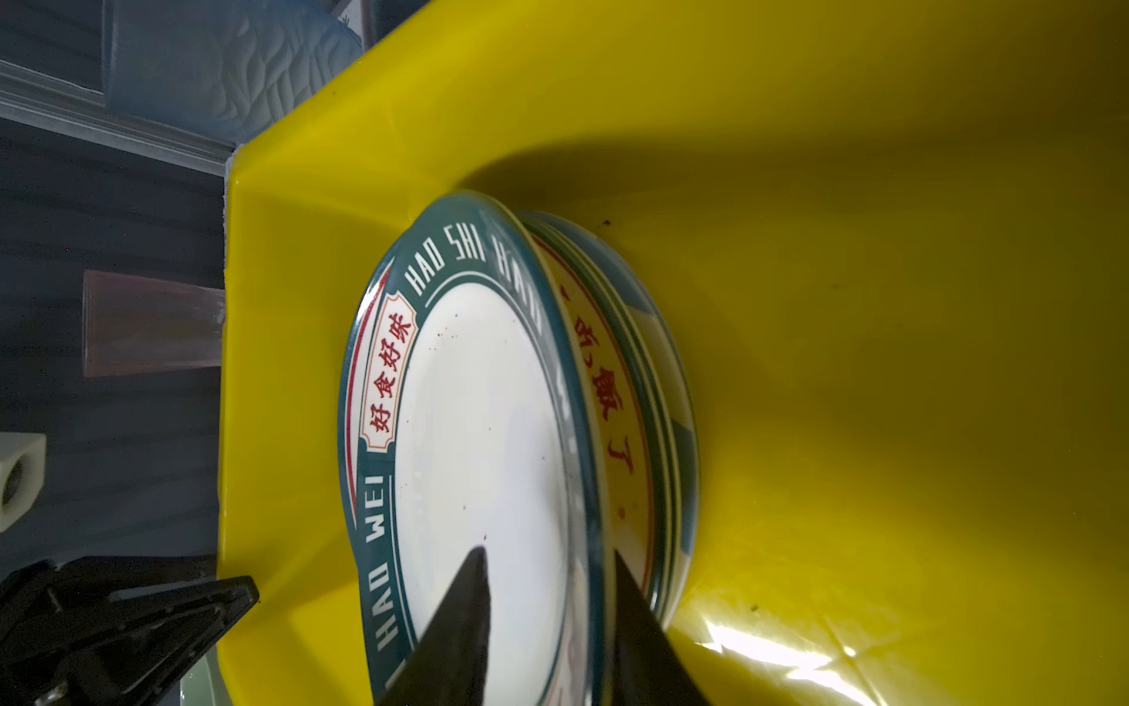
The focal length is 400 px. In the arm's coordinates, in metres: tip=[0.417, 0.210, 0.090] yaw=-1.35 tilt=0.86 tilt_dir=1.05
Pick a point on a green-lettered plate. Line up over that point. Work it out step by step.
Green-lettered plate: pixel (477, 398)
Where the gripper would land: (566, 554)
Offset right in the image ≈ -0.048 m
Offset up in the image ≈ 0.035 m
Image right, in the arm's axes = (cos(yaw), sin(yaw)) = (cos(-1.35), sin(-1.35)) = (0.219, -0.976)
Image up, in the arm's axes = (-sin(yaw), cos(yaw)) = (0.976, 0.219)
Move = offset right × image right + offset up × image up = -0.048 × (0.219, -0.976) + 0.035 × (0.976, 0.219) = (0.024, 0.055) m
Target = tip + move = (0.417, 0.210) + (0.024, 0.055) = (0.441, 0.265) m
Distance to move = √(0.024² + 0.055²) = 0.060 m
Lined up before moving (within 0.02 m)? 0.060 ≥ 0.02, so no
